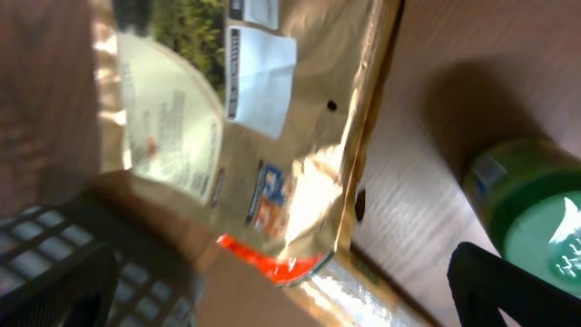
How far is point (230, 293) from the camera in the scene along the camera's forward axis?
13.95 inches

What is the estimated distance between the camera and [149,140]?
22.4 cm

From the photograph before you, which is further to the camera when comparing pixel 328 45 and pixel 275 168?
pixel 275 168

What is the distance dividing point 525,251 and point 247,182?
0.535 feet

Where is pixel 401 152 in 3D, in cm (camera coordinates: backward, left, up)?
(-23.5, -9.1, 0.8)

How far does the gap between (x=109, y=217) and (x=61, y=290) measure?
31.0 centimetres

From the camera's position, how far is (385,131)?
0.762 ft

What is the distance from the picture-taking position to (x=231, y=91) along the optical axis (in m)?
0.189

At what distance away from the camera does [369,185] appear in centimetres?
25.3

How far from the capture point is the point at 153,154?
0.746 feet

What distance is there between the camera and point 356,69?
151 mm

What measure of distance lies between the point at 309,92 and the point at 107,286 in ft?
0.417

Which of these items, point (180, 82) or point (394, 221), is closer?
point (180, 82)

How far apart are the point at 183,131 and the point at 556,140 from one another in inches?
10.33

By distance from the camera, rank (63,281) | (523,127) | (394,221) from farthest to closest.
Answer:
(394,221)
(523,127)
(63,281)

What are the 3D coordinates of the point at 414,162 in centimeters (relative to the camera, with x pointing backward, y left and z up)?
(-23.6, -10.1, 0.0)

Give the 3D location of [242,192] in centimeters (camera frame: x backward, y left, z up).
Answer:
(-20.7, 3.2, -2.1)

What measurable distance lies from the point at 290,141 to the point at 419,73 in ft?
0.363

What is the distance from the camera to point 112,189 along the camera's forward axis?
0.338 meters

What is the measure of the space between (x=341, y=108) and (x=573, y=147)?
176 mm

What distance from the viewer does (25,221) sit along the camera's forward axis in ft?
0.926

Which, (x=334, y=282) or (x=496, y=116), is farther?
(x=334, y=282)

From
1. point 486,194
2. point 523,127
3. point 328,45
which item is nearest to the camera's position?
point 328,45
